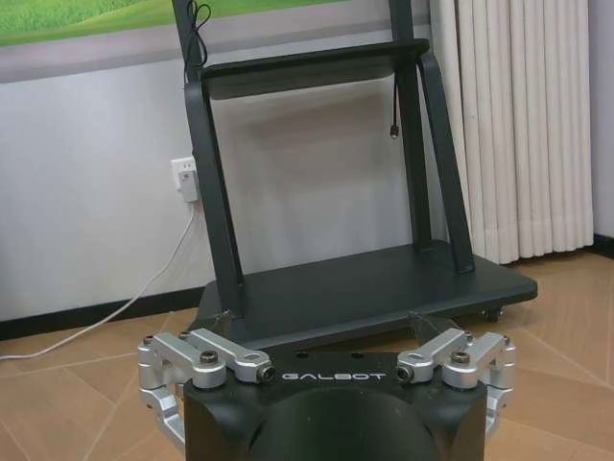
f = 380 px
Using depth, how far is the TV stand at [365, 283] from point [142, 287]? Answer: That's roughly 0.658 meters.
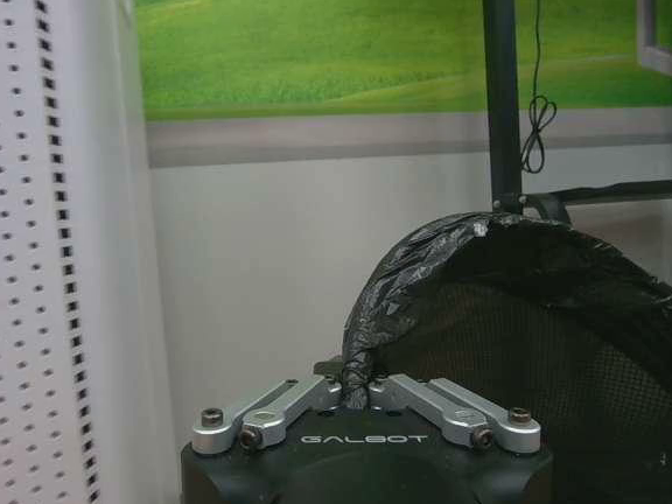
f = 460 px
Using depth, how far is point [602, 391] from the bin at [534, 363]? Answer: That's roughly 0.043 meters.
